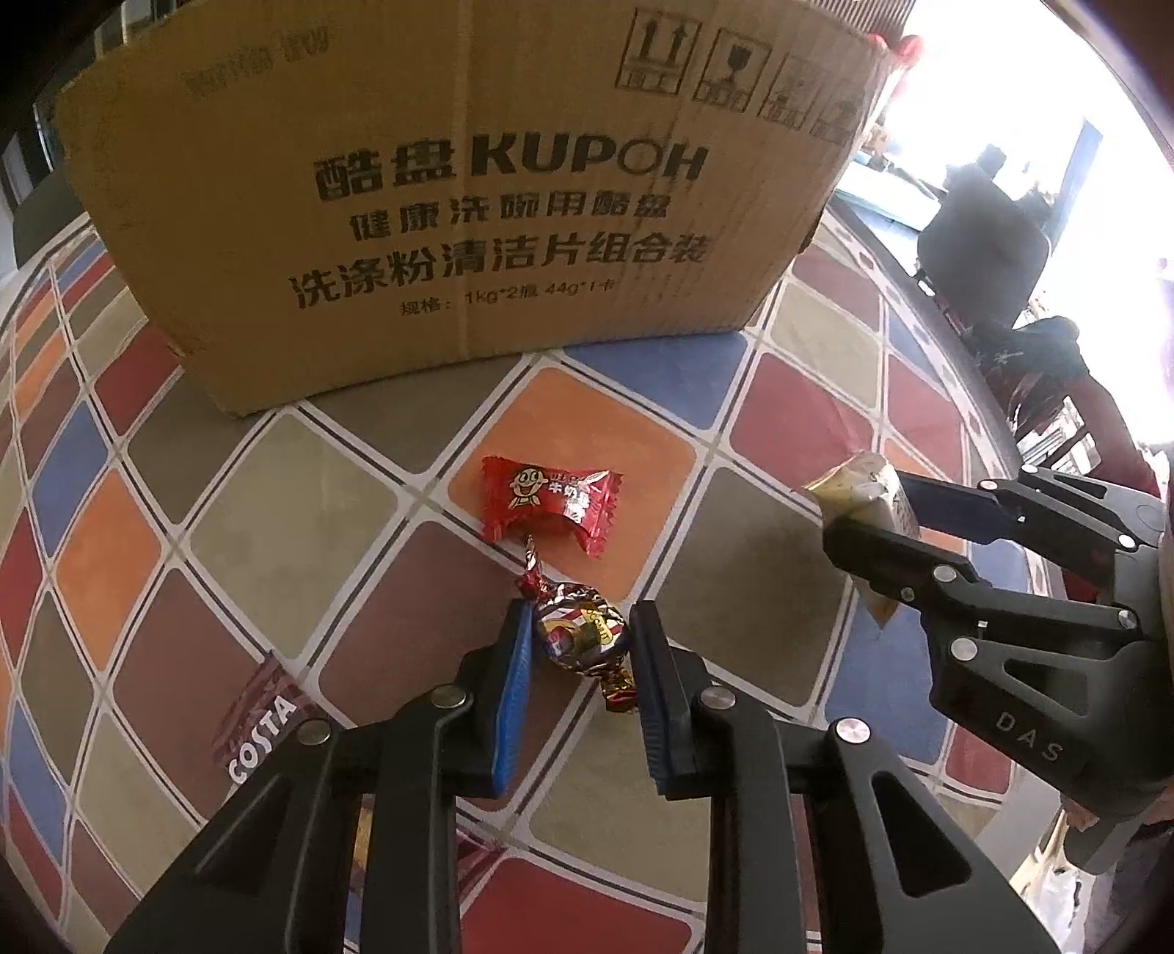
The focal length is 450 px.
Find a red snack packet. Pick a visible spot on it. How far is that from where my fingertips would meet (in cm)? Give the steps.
Where the fingertips would meet: pixel (580, 616), depth ≈ 13.1 cm
Red snack packet: pixel (527, 498), depth ≈ 13.1 cm
Ahead = object depth − fingertip depth = 13.1 − 13.1 = 0.0 cm
Right of the fingertips ≈ -1.5 cm
Down from the fingertips ≈ -3.5 cm
Total distance = √(ahead² + right² + down²) = √(0.0² + (-1.5)² + (-3.5)²) = 3.8 cm
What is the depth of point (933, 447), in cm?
19.3
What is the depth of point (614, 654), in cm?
11.1
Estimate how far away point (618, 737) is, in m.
0.12
